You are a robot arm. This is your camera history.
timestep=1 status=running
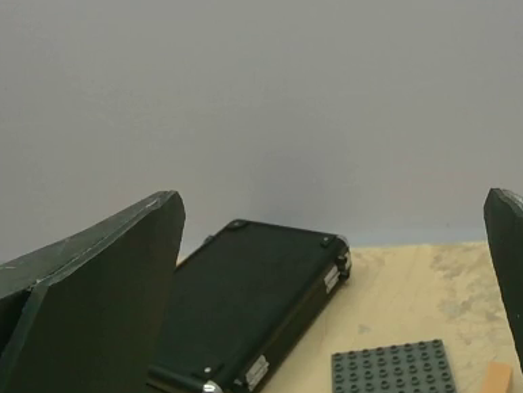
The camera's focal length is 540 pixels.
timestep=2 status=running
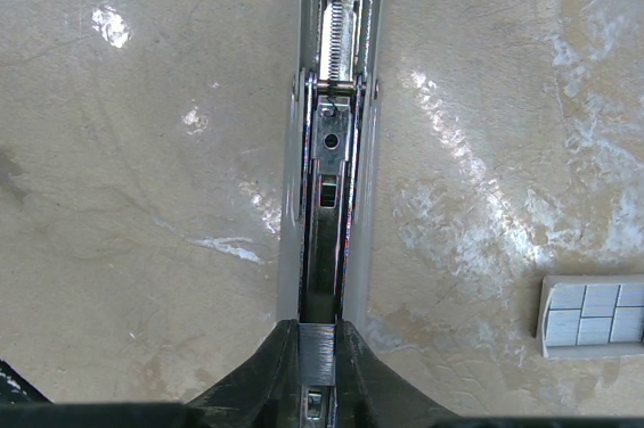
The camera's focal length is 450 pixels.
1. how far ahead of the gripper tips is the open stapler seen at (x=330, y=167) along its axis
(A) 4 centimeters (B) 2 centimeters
(A)
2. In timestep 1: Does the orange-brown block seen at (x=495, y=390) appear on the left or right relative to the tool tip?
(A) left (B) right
(B)
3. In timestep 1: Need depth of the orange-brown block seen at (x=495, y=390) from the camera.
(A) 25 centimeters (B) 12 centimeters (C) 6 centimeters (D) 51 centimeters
(D)
